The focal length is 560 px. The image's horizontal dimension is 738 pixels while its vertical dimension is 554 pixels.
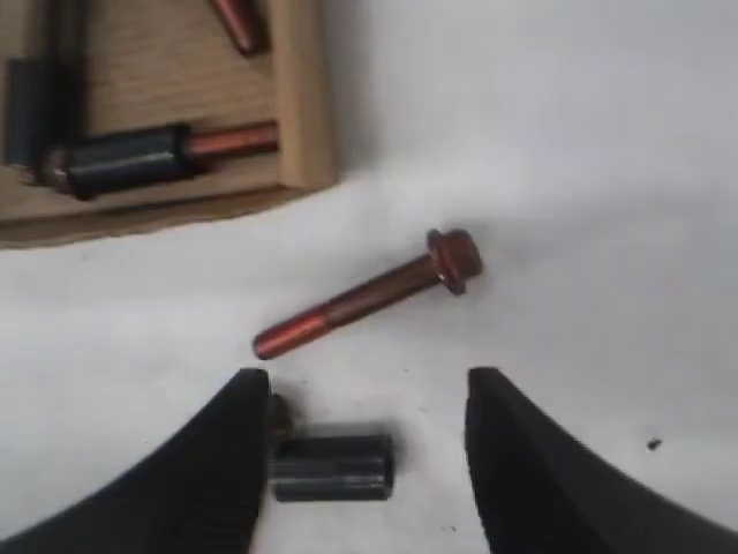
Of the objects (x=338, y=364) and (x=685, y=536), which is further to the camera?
(x=338, y=364)

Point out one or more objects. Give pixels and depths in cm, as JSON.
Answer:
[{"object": "bolt", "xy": [369, 296], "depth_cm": 17.1}]

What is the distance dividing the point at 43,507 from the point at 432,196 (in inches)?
7.40

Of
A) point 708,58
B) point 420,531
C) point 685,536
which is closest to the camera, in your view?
point 685,536

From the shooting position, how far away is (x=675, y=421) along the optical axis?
0.164m

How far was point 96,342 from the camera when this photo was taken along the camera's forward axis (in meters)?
0.205

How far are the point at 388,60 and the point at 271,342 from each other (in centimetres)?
9.5

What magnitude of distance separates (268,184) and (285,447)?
3.30 inches

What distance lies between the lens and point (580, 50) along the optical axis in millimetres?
162

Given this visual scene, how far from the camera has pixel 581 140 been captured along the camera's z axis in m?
0.163

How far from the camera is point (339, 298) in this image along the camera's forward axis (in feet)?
0.577

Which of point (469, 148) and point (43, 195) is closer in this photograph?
point (469, 148)

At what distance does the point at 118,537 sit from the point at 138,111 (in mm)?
159

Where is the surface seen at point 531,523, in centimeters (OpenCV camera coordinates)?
(2.3, 3.9, 8.2)

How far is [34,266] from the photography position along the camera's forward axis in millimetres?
208

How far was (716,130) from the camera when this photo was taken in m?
0.155

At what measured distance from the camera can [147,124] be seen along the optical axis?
0.627ft

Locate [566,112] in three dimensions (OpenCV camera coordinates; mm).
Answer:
(56, -40, 163)
